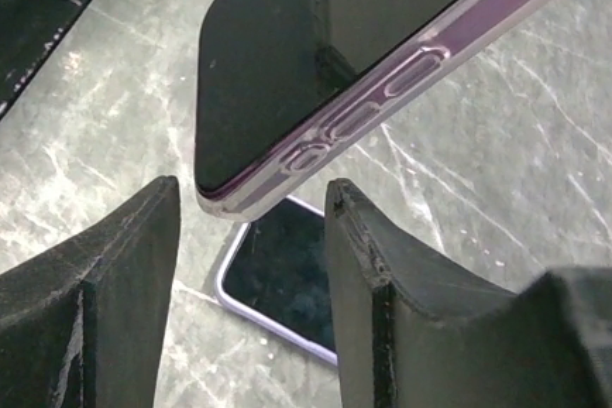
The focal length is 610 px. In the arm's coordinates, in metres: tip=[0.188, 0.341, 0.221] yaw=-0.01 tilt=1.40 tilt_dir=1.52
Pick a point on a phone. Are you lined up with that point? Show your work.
Phone: pixel (271, 278)
Spot straight below the gripper: (163, 343)
Offset right in the picture ~ 0.057 m
Offset up in the picture ~ 0.037 m
Picture right, in the arm's axes = (cos(yaw), sin(yaw)) = (cos(-0.01), sin(-0.01)) = (1.000, -0.010)
Picture up, in the arm's axes = (-sin(yaw), cos(yaw)) = (0.010, 1.000)
Move = offset right * picture right + offset up * picture up = 0.057 * (1.000, -0.010) + 0.037 * (0.010, 1.000) = (0.057, 0.036) m
Goal = tip + move = (0.188, 0.341) + (0.057, 0.036) = (0.245, 0.377) m
Length of the move = sqrt(0.057**2 + 0.036**2) = 0.067 m
Lined up (within 0.02 m)? 0.067 >= 0.02, so no
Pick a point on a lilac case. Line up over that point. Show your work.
Lilac case: pixel (226, 300)
Spot straight below the gripper: (163, 343)
Offset right in the picture ~ 0.032 m
Offset up in the picture ~ 0.023 m
Picture right, in the arm's axes = (cos(yaw), sin(yaw)) = (cos(-0.01), sin(-0.01)) = (1.000, -0.010)
Picture up, in the arm's axes = (-sin(yaw), cos(yaw)) = (0.010, 1.000)
Move = offset right * picture right + offset up * picture up = 0.032 * (1.000, -0.010) + 0.023 * (0.010, 1.000) = (0.032, 0.023) m
Goal = tip + move = (0.188, 0.341) + (0.032, 0.023) = (0.220, 0.364) m
Length of the move = sqrt(0.032**2 + 0.023**2) = 0.039 m
Lined up to begin with (within 0.02 m)? 0.039 >= 0.02, so no
